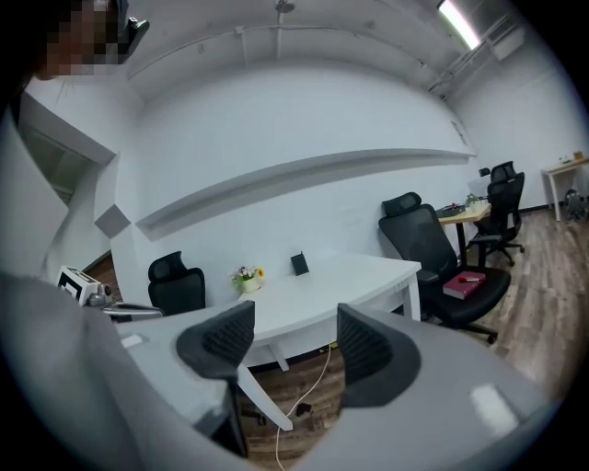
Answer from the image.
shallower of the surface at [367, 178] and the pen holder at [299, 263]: The pen holder at [299, 263].
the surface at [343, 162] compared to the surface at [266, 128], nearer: The surface at [266, 128].
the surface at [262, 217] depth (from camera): 97.2 cm.
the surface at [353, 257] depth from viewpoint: 84.0 cm.
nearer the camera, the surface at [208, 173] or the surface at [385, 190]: The surface at [208, 173].
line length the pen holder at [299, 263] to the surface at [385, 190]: 99.9 cm.
